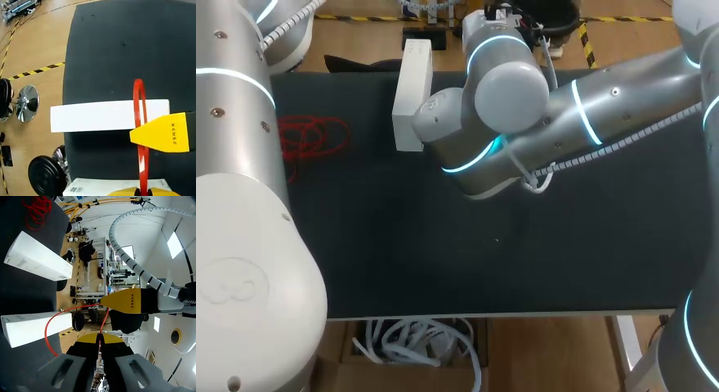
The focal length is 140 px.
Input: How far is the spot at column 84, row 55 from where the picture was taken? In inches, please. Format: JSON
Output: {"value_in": 18.6}
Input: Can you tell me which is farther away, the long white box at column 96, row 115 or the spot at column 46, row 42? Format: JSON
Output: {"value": "spot at column 46, row 42"}
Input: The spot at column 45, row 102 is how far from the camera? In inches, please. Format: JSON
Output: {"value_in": 54.8}
